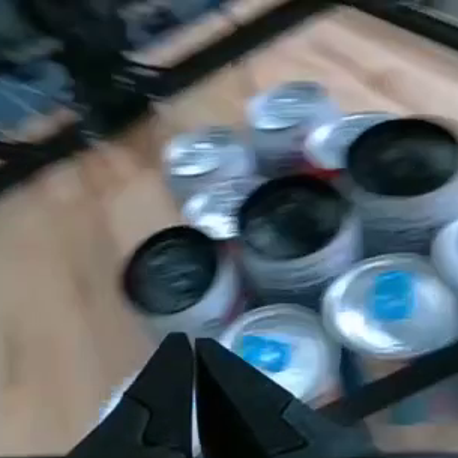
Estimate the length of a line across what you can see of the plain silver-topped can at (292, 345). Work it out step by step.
True size ≈ 5.0 cm
Edge pixels: (246, 312), (338, 379)
Size in pixels = √((338 − 246)² + (379 − 312)²) = 114 px
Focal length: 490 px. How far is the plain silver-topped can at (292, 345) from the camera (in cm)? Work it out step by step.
Distance = focal length × true size ÷ size in pixels = 490 × 5.0 ÷ 114 = 21.5 cm
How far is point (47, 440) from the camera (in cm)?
44.5
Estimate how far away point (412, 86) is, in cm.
54.8
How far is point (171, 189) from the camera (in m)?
0.347
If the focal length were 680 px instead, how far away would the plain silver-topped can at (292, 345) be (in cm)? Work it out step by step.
Distance = focal length × true size ÷ size in pixels = 680 × 5.0 ÷ 114 = 29.8 cm
